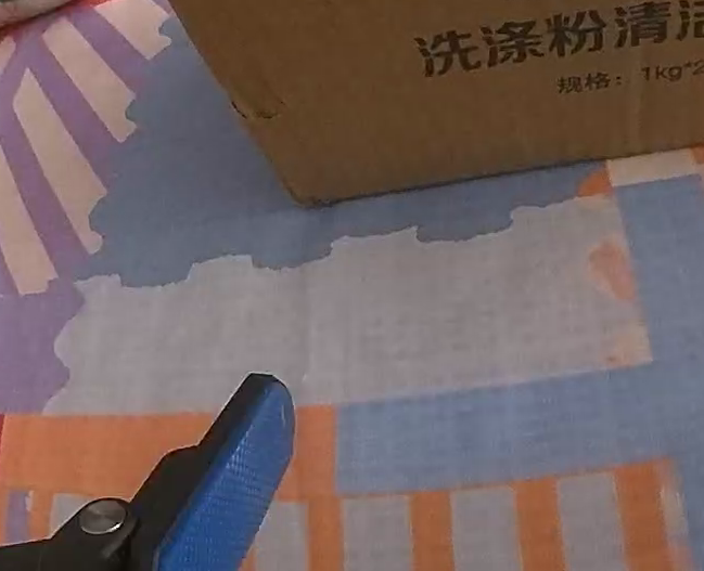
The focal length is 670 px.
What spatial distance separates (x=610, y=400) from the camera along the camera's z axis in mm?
144

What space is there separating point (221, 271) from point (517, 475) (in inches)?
4.25

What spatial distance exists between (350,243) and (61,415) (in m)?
0.110

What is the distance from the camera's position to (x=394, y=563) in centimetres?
14.4

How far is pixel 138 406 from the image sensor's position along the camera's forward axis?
18.9 centimetres

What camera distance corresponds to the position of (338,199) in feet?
0.645

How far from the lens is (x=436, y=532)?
0.144 meters

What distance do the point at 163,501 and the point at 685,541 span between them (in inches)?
4.10

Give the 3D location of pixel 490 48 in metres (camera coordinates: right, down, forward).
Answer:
(0.030, -0.053, 0.140)

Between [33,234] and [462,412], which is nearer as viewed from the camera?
[462,412]

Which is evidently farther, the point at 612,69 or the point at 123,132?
the point at 123,132

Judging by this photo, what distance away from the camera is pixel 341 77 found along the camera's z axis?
15.2 cm

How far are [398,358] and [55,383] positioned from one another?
11.8 cm

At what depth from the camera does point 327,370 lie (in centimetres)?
17.4

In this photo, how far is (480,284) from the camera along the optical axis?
0.561ft

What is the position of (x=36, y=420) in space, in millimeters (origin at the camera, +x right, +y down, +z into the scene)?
(-106, 46, 201)

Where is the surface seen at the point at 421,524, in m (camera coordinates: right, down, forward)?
(0.014, 0.055, 0.146)

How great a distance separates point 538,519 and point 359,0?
0.388 feet

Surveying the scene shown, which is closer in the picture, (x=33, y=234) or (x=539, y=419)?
(x=539, y=419)

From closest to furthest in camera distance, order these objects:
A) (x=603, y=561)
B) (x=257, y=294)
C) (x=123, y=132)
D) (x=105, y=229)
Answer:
(x=603, y=561) → (x=257, y=294) → (x=105, y=229) → (x=123, y=132)

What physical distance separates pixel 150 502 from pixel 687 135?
15.7 cm

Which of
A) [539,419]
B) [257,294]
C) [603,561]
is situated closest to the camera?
[603,561]

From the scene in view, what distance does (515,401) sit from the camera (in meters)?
0.152
